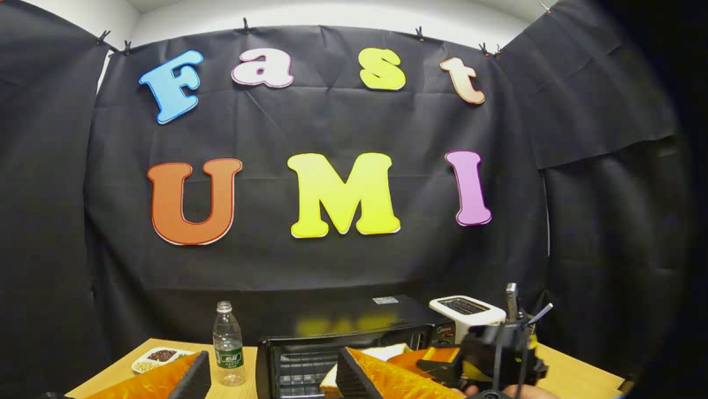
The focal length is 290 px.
The distance between the lens and pixel 201,328 is 653mm.
The distance between the lens and pixel 341,161 is 889mm.
The distance between the lens and pixel 482,203 is 922mm.
The distance between the lens and pixel 480,143 is 987mm.
The distance between the lens and pixel 54,239 is 421mm.
